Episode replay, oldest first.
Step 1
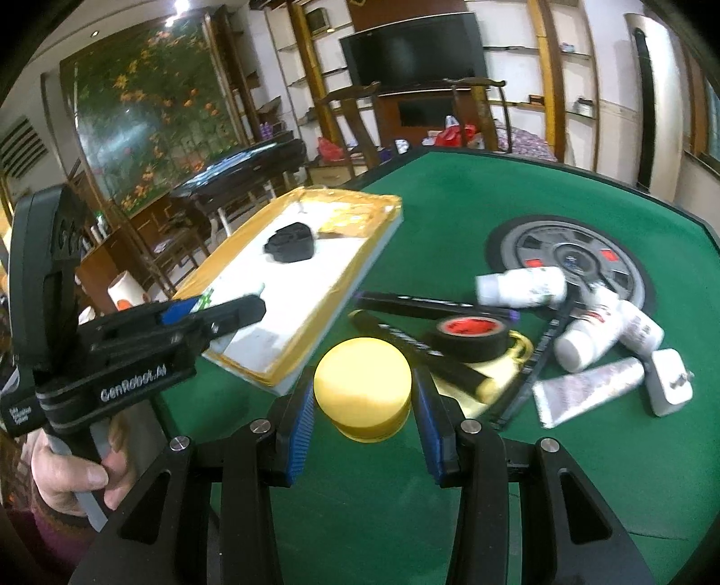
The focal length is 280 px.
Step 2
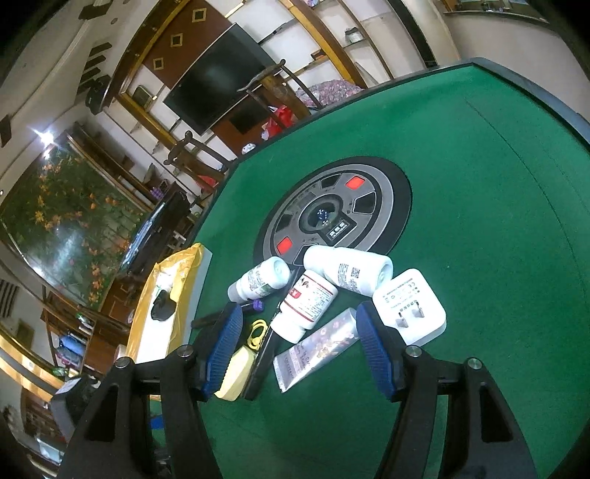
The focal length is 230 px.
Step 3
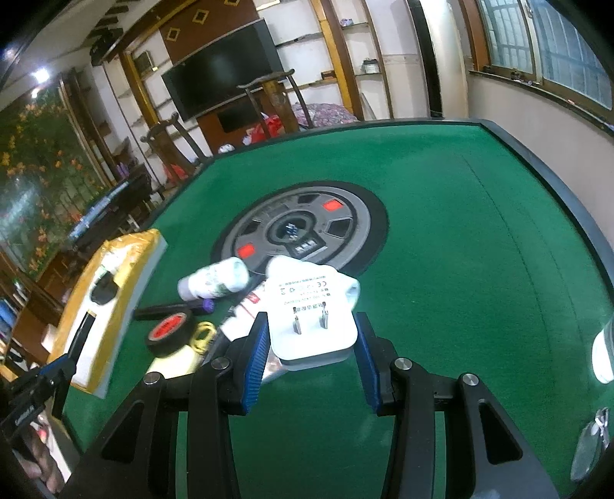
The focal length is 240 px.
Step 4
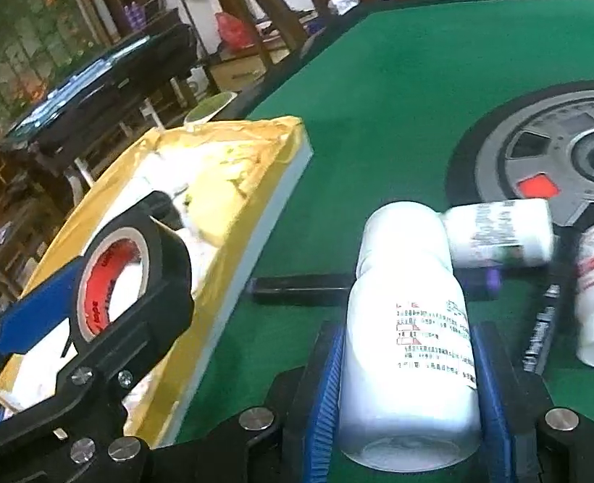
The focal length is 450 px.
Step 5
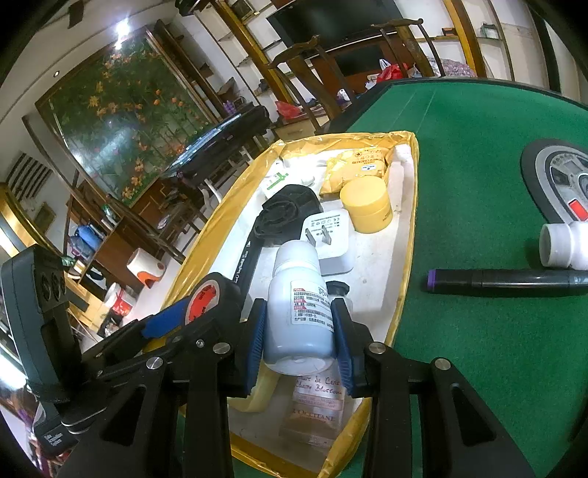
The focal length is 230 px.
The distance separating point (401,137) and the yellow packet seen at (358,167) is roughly six centimetres.
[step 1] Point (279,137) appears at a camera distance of two hundred sixty-eight centimetres.
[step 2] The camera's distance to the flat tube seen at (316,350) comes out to sixteen centimetres.
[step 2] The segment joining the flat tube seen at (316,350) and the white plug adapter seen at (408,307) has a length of eight centimetres.
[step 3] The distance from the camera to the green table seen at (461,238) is twenty-one centimetres.
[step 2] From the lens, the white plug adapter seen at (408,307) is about thirteen centimetres away.
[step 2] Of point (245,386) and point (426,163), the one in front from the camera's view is point (245,386).
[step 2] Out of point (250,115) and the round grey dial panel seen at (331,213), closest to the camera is the round grey dial panel seen at (331,213).
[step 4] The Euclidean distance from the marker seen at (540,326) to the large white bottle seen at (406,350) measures ten centimetres.
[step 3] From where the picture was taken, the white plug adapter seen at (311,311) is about eleven centimetres away.
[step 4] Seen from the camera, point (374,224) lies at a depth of fourteen centimetres.
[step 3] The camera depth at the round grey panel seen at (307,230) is twenty-eight centimetres.
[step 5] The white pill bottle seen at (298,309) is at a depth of ten centimetres.
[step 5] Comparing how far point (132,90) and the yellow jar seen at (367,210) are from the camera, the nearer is the yellow jar seen at (367,210).
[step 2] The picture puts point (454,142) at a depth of twenty-one centimetres.
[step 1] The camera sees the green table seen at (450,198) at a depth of forty-one centimetres.
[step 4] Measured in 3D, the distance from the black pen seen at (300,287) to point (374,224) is eleven centimetres.
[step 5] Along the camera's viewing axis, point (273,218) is twenty-one centimetres out.
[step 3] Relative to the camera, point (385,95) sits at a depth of one hundred fifty-nine centimetres.
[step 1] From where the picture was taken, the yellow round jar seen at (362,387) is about ten centimetres away.
